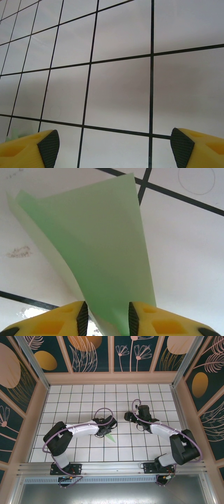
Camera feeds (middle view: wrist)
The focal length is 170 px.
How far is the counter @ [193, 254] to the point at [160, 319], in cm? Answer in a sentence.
As the crow flies, the counter @ [193, 254] to the point at [160, 319] is 7.2 centimetres.
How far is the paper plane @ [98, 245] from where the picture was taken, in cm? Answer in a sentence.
The estimated depth of the paper plane @ [98, 245] from the camera is 11.5 centimetres.
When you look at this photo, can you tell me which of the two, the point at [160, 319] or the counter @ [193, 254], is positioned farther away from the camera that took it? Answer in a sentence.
As for the point at [160, 319] and the counter @ [193, 254], the farther away is the counter @ [193, 254].
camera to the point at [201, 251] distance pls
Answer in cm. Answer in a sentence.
Relative to the camera, the point at [201, 251] sits at a depth of 12.8 centimetres.
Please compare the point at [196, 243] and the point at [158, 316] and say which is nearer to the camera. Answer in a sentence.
Checking the point at [196, 243] against the point at [158, 316], the one with less depth is the point at [158, 316].
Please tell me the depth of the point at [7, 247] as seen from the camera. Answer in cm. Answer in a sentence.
Looking through the camera, the point at [7, 247] is about 10.9 centimetres away.
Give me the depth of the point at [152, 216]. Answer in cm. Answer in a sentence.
In this image, the depth of the point at [152, 216] is roughly 12.1 centimetres.
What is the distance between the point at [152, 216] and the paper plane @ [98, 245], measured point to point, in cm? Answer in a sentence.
From the point at [152, 216] to the paper plane @ [98, 245] it is 4.3 centimetres.
